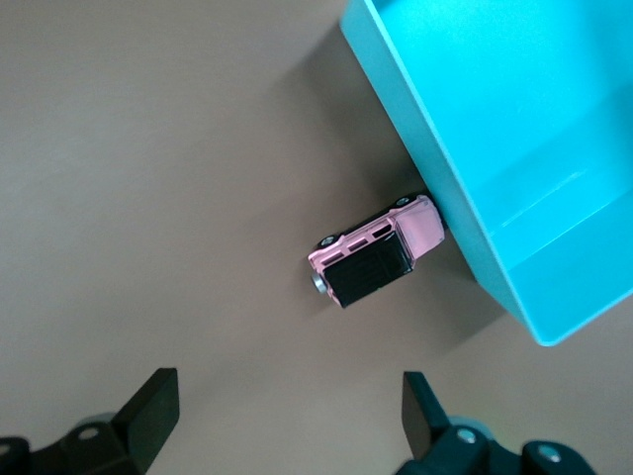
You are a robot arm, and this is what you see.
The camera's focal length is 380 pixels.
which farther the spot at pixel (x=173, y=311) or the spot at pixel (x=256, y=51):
the spot at pixel (x=173, y=311)
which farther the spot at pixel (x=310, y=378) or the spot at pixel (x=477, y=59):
the spot at pixel (x=310, y=378)
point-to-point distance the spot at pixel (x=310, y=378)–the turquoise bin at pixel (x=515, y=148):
31.3 centimetres
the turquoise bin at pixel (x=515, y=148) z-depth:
37.1 centimetres
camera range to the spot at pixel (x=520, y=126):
36.5 centimetres
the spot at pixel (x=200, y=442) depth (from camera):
40.8 centimetres
